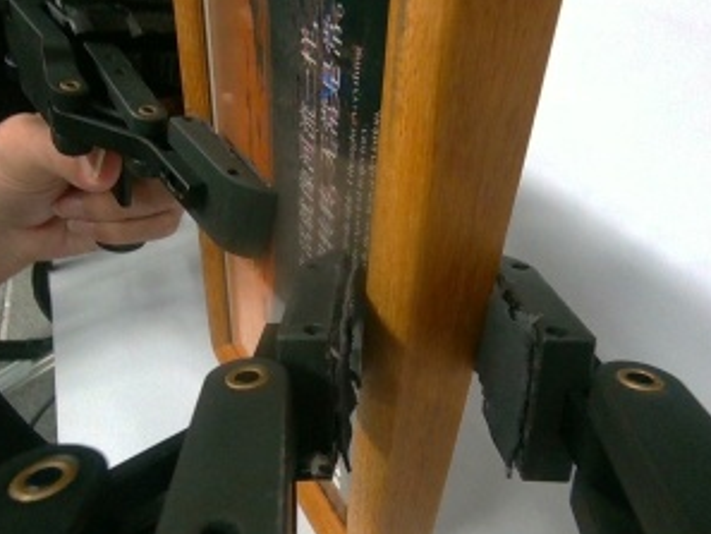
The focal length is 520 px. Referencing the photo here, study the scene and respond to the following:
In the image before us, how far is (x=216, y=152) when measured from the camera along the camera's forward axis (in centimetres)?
14.2

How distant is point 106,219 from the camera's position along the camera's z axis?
0.23 metres

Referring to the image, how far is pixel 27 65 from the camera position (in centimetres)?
17.3

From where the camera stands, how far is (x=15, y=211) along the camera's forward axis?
22.6 cm

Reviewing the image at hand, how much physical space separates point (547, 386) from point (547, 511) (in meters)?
0.11

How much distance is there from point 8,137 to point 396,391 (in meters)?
0.19

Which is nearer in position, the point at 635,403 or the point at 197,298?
the point at 635,403

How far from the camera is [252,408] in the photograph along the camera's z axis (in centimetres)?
6.4

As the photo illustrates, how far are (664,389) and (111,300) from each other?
307 millimetres

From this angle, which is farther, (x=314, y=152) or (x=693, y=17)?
(x=693, y=17)

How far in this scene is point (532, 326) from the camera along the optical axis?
78 millimetres

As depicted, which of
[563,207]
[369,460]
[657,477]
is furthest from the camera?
[563,207]

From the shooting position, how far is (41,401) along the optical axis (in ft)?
3.87

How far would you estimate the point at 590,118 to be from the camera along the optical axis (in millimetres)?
267

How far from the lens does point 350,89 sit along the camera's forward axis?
0.279 ft

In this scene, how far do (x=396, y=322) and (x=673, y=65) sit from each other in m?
0.27

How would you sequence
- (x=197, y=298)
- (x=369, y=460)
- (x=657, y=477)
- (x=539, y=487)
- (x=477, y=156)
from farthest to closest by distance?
(x=197, y=298), (x=539, y=487), (x=369, y=460), (x=477, y=156), (x=657, y=477)

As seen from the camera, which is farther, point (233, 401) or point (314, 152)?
point (314, 152)

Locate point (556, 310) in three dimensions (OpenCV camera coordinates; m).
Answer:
(0.031, 0.007, 0.081)

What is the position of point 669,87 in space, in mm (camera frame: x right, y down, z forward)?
(159, -91, 262)

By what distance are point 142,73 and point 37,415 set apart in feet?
4.00

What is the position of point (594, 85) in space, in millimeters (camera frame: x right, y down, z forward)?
(131, -100, 283)
